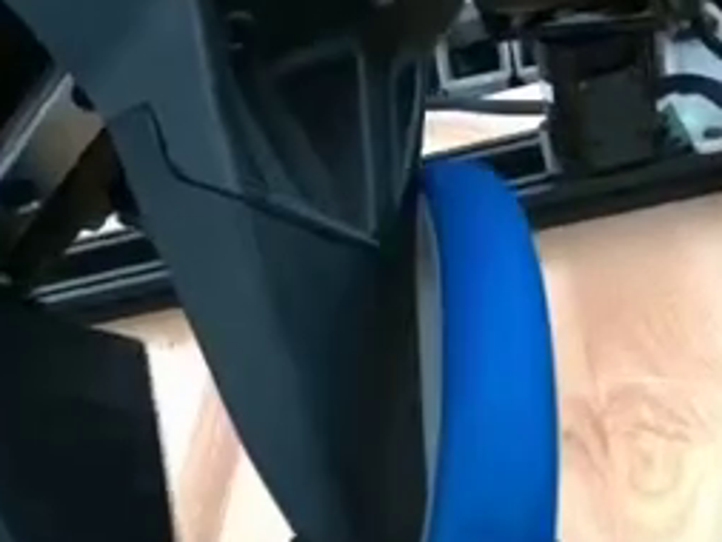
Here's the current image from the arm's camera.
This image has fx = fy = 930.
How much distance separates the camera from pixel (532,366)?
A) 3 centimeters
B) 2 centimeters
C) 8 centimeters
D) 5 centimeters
C
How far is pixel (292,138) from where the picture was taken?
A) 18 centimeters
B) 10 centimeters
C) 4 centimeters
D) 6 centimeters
B
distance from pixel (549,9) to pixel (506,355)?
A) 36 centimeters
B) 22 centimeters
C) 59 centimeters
A
